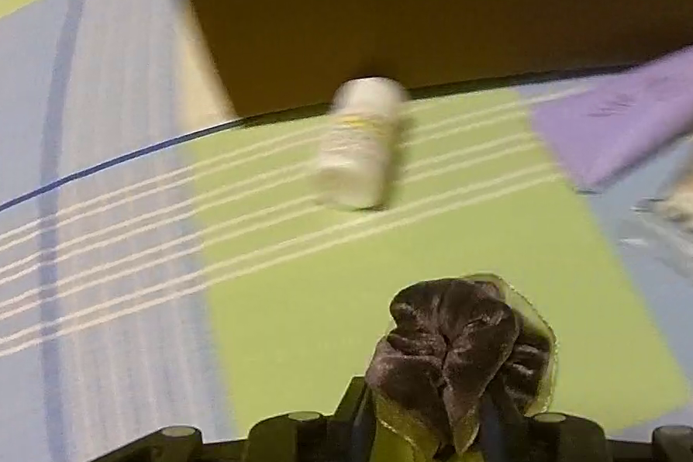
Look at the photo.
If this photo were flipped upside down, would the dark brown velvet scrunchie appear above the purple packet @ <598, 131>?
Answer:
yes
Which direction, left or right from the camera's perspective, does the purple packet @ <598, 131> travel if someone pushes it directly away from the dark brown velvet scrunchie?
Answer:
right
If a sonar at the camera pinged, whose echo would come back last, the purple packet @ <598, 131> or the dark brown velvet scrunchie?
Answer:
the purple packet
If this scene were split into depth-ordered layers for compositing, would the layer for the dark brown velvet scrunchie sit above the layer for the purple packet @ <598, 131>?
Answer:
yes
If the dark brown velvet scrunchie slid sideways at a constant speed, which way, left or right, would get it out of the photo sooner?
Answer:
right
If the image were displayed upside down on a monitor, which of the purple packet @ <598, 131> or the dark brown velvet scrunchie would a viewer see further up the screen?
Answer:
the dark brown velvet scrunchie
